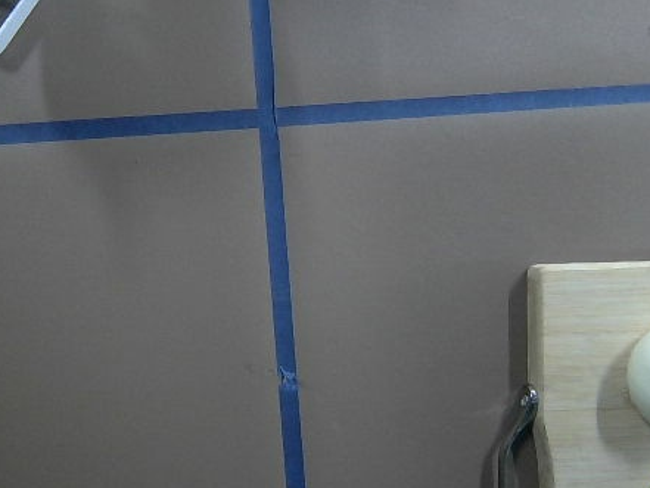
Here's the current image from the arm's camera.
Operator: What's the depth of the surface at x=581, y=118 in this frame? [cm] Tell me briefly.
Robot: Maybe 36.9 centimetres.
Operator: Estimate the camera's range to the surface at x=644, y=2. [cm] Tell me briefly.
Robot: Roughly 37.3 centimetres.
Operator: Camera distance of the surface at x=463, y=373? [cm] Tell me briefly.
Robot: Its depth is about 36.3 centimetres.
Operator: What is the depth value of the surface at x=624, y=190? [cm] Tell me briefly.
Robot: I'd estimate 37.2 centimetres.
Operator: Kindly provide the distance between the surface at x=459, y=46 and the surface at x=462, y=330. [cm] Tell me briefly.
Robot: About 14.8 centimetres.
